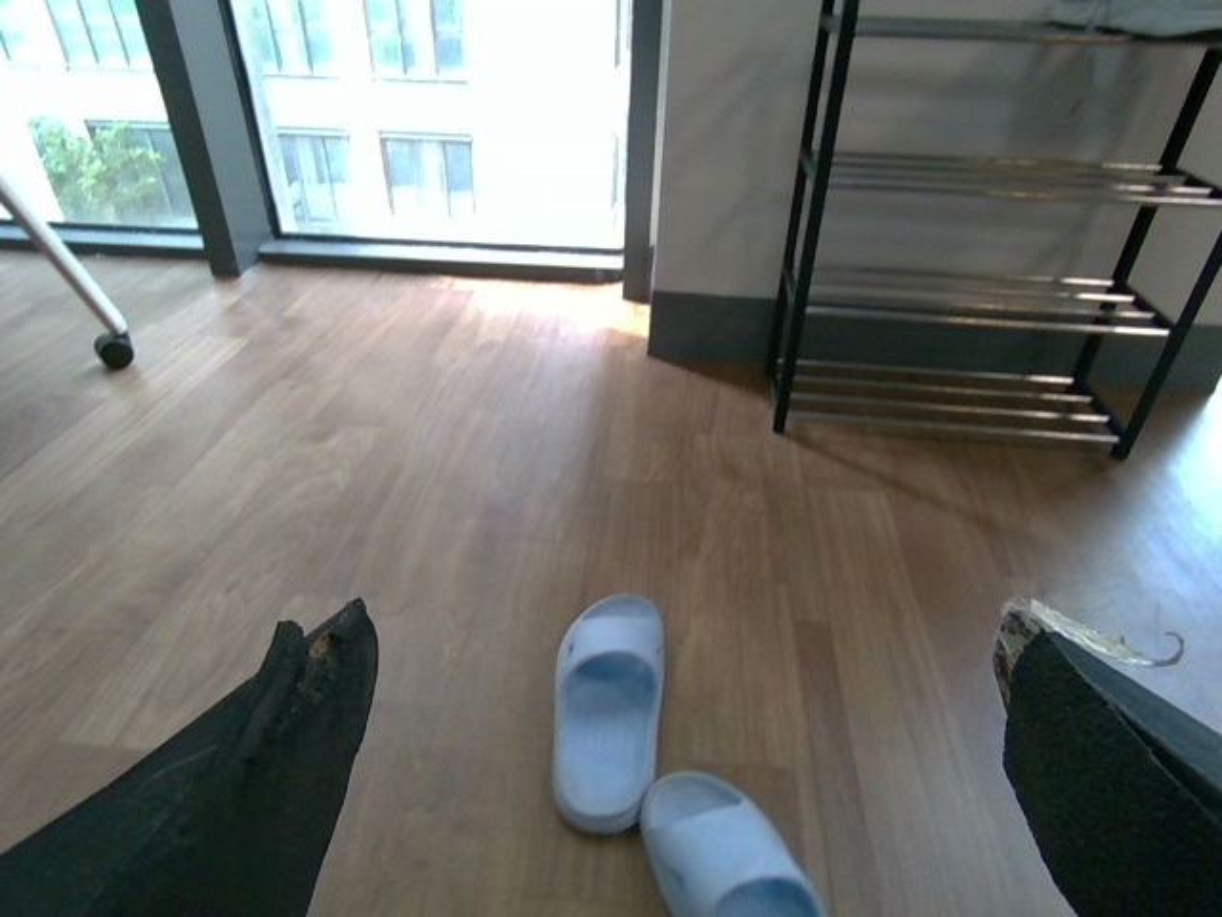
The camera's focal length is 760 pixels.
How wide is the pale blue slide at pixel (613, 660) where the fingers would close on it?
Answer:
About 8.6 cm.
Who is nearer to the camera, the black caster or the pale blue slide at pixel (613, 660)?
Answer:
The pale blue slide.
